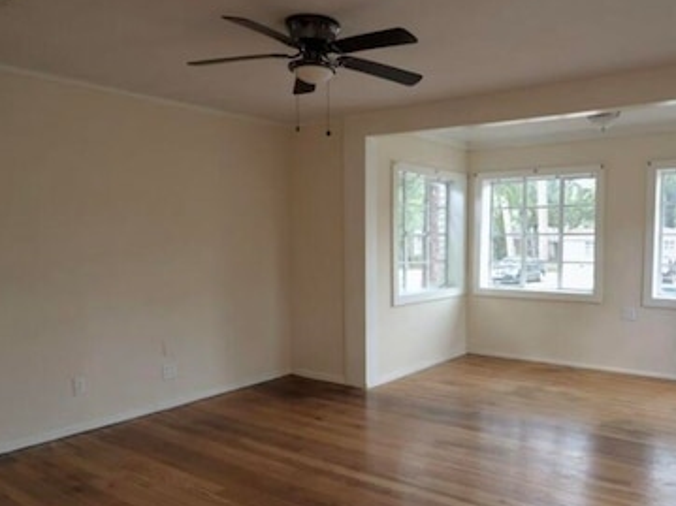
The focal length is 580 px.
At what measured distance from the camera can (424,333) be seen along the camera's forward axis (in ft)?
20.1

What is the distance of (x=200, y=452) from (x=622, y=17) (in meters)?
3.58

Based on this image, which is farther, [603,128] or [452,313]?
[452,313]

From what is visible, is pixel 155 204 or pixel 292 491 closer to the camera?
pixel 292 491

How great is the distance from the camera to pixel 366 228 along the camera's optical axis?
5.29 metres

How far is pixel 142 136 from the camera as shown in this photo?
15.5 feet

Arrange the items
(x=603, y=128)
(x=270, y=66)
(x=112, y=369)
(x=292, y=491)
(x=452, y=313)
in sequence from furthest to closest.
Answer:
(x=452, y=313)
(x=603, y=128)
(x=112, y=369)
(x=270, y=66)
(x=292, y=491)

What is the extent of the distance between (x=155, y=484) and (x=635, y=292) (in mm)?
4666

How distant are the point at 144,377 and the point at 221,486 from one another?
5.60 ft

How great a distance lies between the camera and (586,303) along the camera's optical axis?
231 inches

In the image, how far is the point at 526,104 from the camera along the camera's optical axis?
4.26 meters

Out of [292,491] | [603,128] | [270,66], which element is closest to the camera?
[292,491]

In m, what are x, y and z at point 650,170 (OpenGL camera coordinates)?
(3.04, 0.80, -5.43)

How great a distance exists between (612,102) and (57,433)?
4.49 meters

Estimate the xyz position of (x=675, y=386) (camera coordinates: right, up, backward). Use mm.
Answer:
(3149, -1247, -5087)

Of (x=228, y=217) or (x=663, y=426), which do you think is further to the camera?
(x=228, y=217)

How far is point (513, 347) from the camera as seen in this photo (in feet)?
21.1

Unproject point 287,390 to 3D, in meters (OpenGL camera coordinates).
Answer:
(-0.46, -1.29, -5.39)

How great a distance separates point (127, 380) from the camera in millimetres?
4667

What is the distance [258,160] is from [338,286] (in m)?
1.40

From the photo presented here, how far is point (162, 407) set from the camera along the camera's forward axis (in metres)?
4.87

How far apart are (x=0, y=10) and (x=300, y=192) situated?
3136 millimetres

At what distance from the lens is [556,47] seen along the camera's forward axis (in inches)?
131
